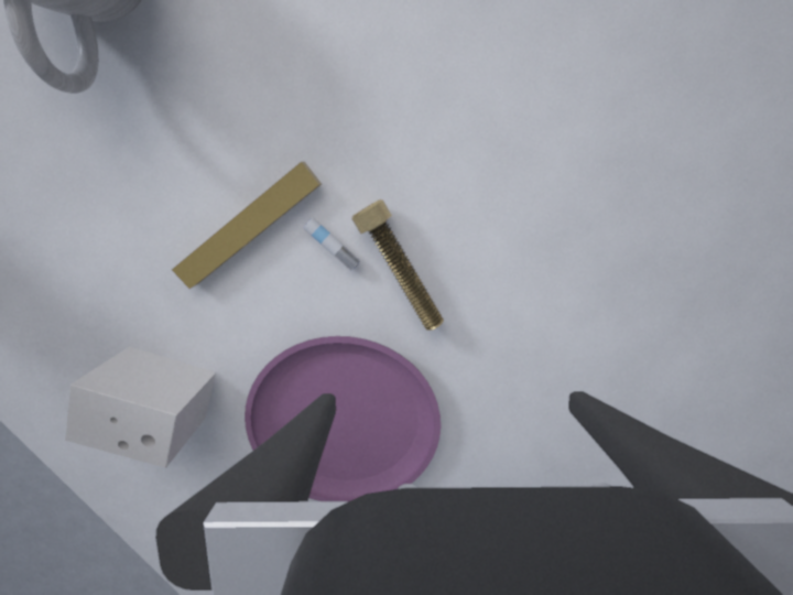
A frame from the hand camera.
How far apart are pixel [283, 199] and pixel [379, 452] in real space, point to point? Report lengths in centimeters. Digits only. 21.5
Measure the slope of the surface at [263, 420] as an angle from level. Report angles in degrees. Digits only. 22
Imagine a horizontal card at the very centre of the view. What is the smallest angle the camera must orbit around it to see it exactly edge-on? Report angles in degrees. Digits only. 72
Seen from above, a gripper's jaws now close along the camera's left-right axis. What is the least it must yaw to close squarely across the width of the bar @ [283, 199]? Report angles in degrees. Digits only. 52
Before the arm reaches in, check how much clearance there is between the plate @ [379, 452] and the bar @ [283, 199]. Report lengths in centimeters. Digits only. 7.5
